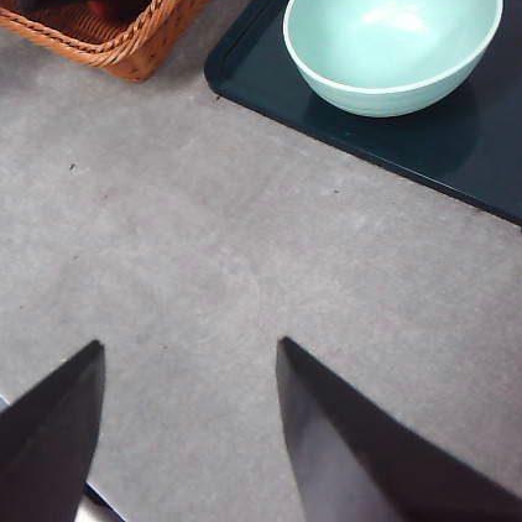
Q1. Work out how much the end effector should move sideways and vertically to point at the teal bowl at [393, 20]. Answer in centimetres.
A1. 13.9 centimetres right and 6.3 centimetres up

Q2. From the wrist camera view, how far is the dark tray at [492, 145] from the fingertips in centimetres?
A2. Around 28.4 centimetres

Q3. how far forward along the gripper's axis is the teal bowl at [393, 20] relative to the finger tips
Answer in centimetres.
A3. Around 30.0 centimetres

